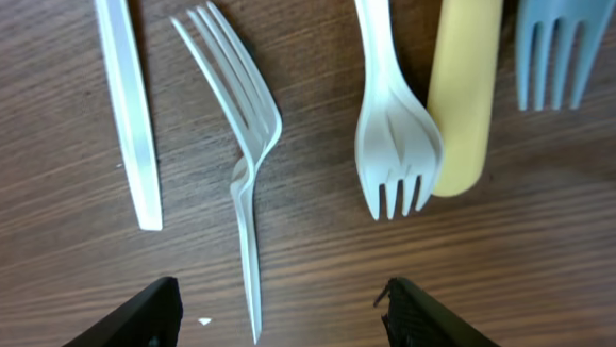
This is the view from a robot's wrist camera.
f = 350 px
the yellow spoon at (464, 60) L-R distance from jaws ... 5.2 centimetres right.
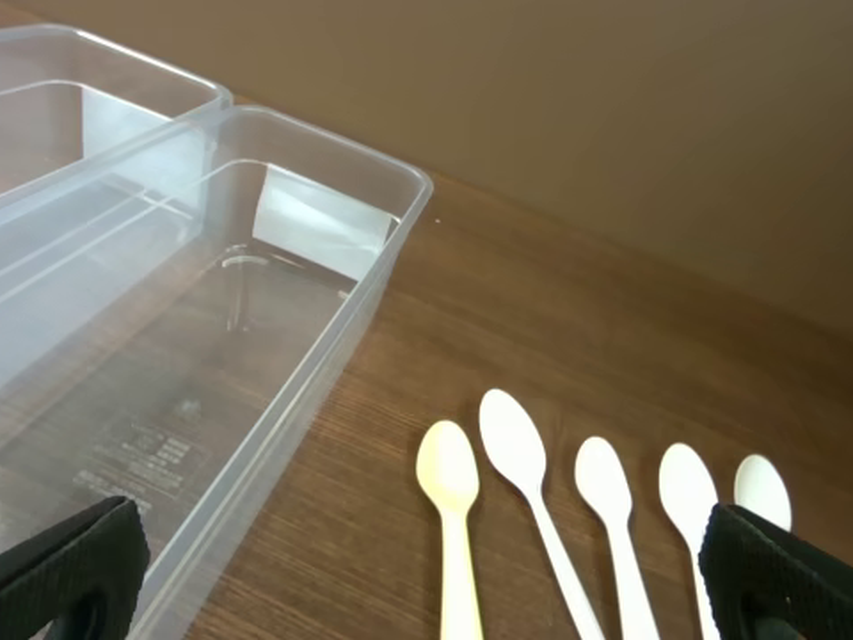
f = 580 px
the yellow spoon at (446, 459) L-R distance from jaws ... 1.1 centimetres right.
